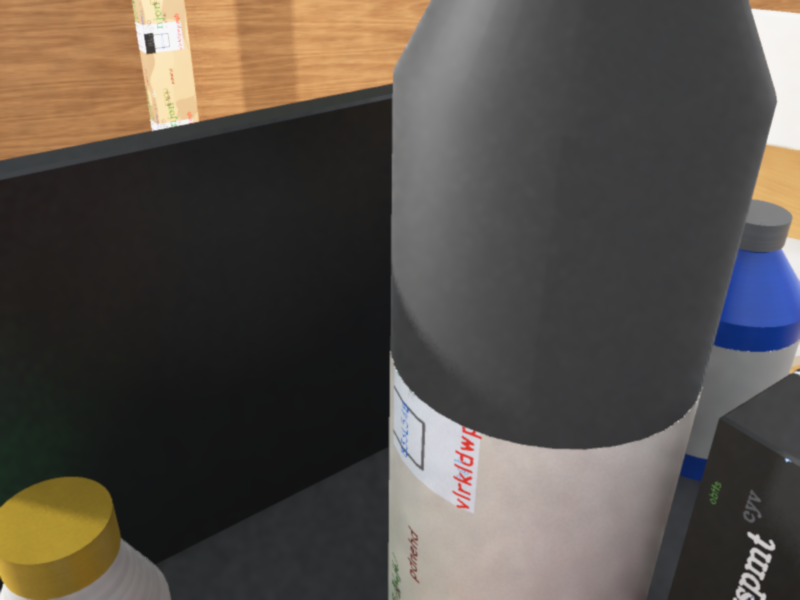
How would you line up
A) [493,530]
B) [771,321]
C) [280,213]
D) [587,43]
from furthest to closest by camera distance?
[771,321] → [280,213] → [493,530] → [587,43]

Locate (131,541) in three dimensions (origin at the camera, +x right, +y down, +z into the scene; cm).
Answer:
(-11.2, 10.1, 32.4)

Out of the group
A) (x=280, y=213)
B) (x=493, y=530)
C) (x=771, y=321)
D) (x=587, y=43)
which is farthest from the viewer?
(x=771, y=321)

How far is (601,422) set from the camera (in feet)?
0.602

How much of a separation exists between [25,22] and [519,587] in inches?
109.94

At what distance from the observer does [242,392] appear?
12.10 inches

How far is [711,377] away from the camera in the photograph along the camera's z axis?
0.367 meters

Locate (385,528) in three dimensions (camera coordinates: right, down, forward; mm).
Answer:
(-7, 108, 368)

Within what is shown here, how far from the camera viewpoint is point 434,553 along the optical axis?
22.3 centimetres

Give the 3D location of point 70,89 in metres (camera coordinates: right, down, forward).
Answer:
(-1.123, -0.717, 2.653)

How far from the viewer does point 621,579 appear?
0.219m

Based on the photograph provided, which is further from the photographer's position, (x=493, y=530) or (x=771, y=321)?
(x=771, y=321)

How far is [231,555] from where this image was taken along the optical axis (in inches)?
13.89

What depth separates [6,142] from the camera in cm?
268.1

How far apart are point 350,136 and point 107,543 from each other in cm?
14.2

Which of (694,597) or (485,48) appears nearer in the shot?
(485,48)

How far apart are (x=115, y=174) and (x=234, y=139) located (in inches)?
1.41

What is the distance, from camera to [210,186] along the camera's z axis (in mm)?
234

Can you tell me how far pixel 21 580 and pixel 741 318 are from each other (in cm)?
29.9

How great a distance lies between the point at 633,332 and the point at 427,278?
0.048 meters

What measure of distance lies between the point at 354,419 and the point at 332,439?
0.014m

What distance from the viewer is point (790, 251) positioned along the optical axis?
1402 mm
